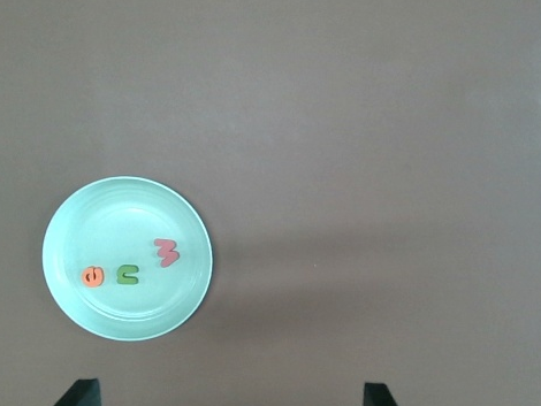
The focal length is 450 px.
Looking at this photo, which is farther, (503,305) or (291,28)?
(503,305)

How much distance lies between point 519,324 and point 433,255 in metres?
0.154

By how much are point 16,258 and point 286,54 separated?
411 millimetres

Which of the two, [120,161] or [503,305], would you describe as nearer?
[120,161]

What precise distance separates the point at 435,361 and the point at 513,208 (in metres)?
0.223

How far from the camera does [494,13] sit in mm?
552

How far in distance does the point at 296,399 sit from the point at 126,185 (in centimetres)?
34.8

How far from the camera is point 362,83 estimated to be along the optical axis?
54.8 centimetres

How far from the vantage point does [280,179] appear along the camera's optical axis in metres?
0.550

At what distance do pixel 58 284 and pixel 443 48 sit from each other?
545mm

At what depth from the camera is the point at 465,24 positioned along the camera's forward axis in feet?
1.809

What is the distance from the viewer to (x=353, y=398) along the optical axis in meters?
0.573

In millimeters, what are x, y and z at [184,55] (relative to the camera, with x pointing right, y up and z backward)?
(-101, 173, -534)

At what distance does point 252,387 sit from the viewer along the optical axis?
0.565 m

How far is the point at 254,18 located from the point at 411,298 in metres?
0.396

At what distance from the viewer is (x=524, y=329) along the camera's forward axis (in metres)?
0.581

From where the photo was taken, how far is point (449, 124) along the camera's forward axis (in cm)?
55.8

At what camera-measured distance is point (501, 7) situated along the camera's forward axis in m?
0.553

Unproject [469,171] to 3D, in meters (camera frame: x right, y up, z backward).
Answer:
(0.249, 0.039, -0.563)

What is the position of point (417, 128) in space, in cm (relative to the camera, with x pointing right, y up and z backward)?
(18.0, 9.2, -55.6)

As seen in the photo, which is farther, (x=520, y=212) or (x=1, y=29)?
(x=520, y=212)
